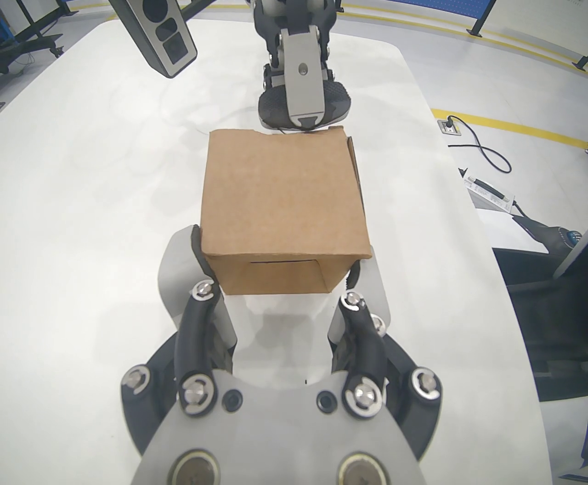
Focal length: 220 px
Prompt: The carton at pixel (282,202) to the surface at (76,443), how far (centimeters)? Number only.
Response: 18.9

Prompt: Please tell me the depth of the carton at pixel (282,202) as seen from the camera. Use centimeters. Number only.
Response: 11.3

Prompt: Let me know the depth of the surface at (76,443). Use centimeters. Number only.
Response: 11.6

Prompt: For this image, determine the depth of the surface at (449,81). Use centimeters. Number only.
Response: 149.8

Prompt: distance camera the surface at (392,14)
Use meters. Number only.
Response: 2.097

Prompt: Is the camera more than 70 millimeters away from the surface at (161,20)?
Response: Yes

